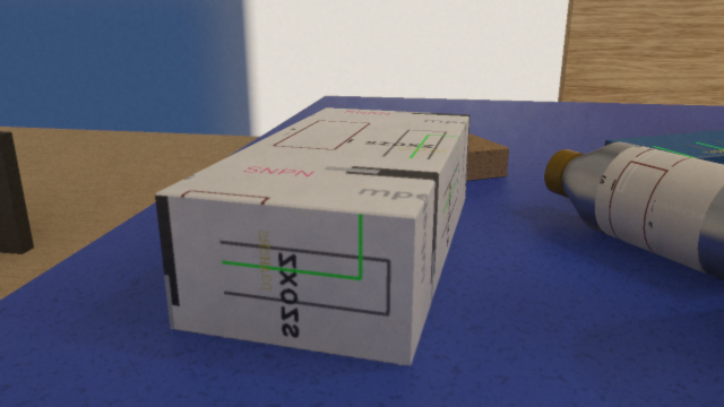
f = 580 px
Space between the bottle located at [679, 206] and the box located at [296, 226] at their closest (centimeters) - 5.1 cm
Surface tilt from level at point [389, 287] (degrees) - 90 degrees
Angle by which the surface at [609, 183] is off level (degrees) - 68 degrees
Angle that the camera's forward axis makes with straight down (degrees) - 71 degrees
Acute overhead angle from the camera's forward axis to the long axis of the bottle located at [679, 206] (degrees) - 28 degrees
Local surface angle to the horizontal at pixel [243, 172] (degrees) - 0 degrees
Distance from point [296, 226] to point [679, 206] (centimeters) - 19.5 cm
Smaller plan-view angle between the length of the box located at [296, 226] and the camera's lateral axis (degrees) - 75 degrees
